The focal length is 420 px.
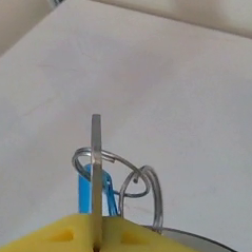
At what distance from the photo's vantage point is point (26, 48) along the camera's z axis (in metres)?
0.775

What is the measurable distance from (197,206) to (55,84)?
0.327 metres

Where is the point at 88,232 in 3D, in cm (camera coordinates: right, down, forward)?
(-0.8, 2.1, 8.3)

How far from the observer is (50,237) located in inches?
3.17

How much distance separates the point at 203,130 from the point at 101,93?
17.5 centimetres

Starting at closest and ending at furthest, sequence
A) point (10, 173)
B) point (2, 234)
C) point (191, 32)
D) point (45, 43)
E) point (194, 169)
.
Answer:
point (194, 169)
point (2, 234)
point (10, 173)
point (191, 32)
point (45, 43)

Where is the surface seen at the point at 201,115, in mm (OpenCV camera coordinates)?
(94, -14, 527)

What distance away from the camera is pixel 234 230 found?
42.4 cm

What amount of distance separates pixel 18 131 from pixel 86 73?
142mm

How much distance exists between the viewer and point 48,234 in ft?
0.269

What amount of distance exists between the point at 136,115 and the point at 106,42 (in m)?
0.188

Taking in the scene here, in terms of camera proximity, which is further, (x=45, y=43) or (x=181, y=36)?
(x=45, y=43)

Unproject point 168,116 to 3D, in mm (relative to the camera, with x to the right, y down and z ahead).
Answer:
(54, -13, 545)

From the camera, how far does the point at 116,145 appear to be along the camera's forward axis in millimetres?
544

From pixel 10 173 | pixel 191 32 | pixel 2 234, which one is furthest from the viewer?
pixel 191 32

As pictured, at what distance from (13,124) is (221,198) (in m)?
0.347

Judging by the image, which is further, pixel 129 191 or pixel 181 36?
pixel 181 36

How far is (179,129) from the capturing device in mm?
524

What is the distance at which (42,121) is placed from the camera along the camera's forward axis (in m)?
0.622

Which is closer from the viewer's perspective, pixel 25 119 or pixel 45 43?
pixel 25 119

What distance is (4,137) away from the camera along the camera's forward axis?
2.063ft

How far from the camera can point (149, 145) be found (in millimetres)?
525

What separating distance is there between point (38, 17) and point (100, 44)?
0.266 m
